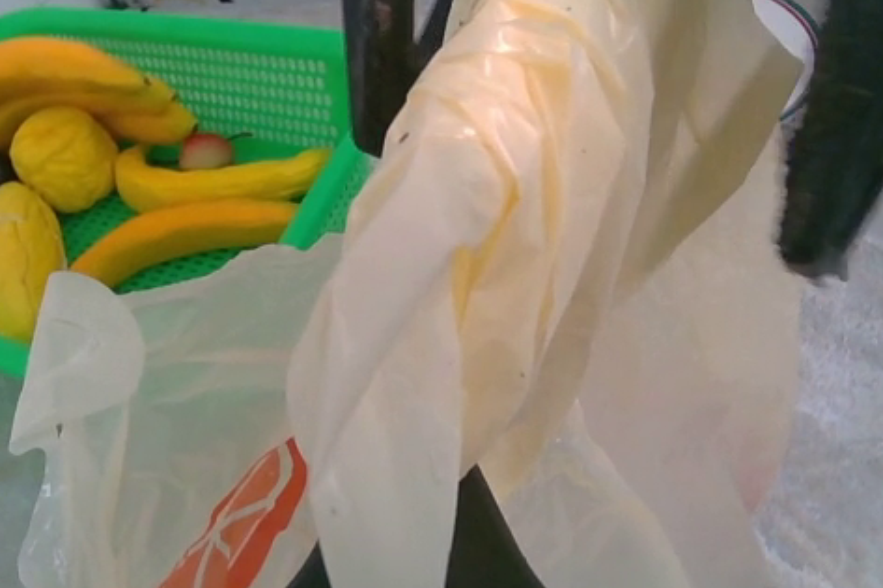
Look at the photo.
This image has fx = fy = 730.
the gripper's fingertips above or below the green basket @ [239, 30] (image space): below
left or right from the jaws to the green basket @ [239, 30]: left
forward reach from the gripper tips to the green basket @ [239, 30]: 41.6 centimetres
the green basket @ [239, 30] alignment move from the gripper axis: 11.3 centimetres to the left and 5.1 centimetres down
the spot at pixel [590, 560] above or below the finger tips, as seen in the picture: below
